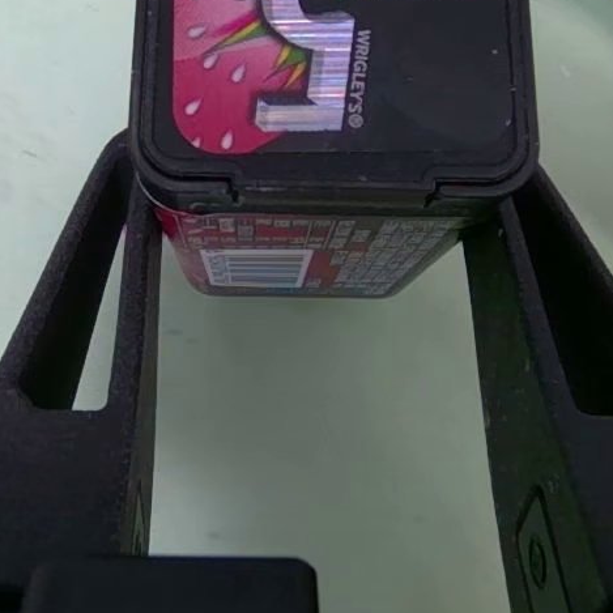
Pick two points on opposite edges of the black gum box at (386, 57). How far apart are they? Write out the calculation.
Real size ≈ 4.6 cm
Opposite edges: (134, 54), (529, 59)
Size in pixels = √((529 − 134)² + (59 − 54)²) = 395 px
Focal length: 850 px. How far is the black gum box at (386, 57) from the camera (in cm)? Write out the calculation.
Distance = focal length × real size / size in pixels = 850 × 4.6 / 395 = 9.9 cm
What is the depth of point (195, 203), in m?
0.100
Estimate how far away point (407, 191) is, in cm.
9.5
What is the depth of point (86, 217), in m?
0.115
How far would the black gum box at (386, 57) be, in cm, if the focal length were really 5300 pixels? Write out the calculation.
Distance = focal length × real size / size in pixels = 5300 × 4.6 / 395 = 61.7 cm
